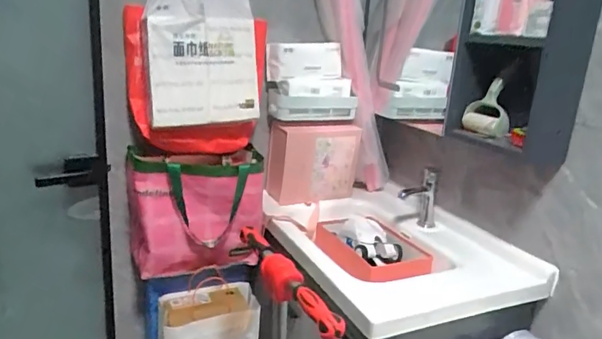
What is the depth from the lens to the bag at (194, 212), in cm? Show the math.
Opposite edges: (129, 212), (262, 212)
True span across the line of sight ≈ 36.1 cm
Apparent span = 262 − 129 = 133 px
Focal length ≈ 480 px
Distance from the camera = focal length × true span ÷ apparent span = 480 × 36.1 ÷ 133 = 130.3 cm
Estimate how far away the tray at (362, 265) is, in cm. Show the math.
Opposite edges: (320, 221), (409, 277)
True span across the line of sight ≈ 27.3 cm
Apparent span = √((409 − 320)² + (277 − 221)²) = 105 px
Distance from the camera = focal length × true span ÷ apparent span = 480 × 27.3 ÷ 105 = 124.8 cm
